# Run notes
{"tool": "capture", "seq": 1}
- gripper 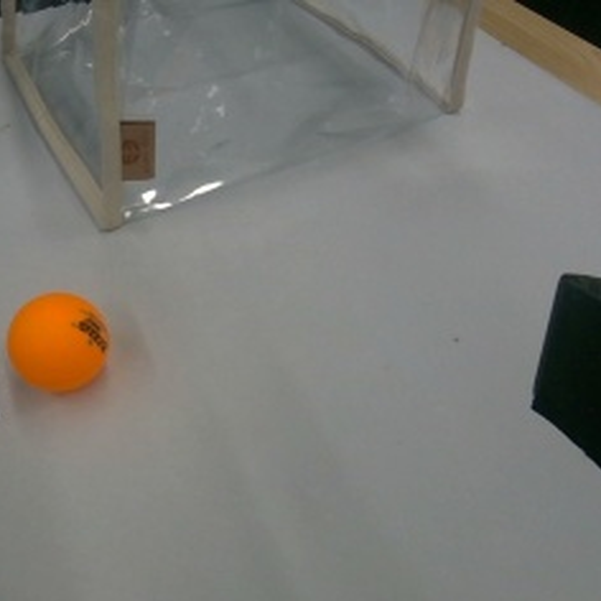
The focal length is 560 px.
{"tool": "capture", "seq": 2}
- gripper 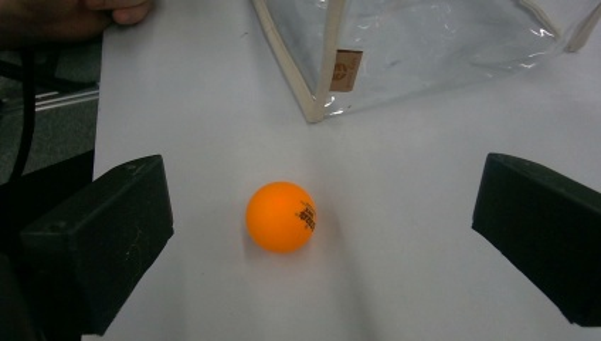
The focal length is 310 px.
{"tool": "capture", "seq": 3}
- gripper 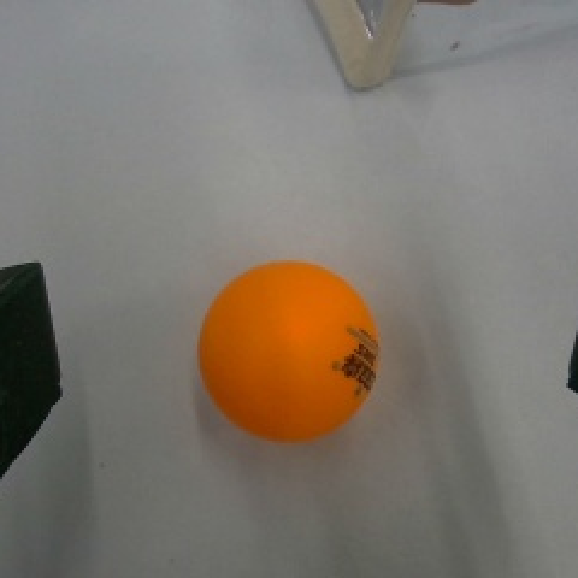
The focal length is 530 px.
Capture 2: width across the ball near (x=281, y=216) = 38 mm
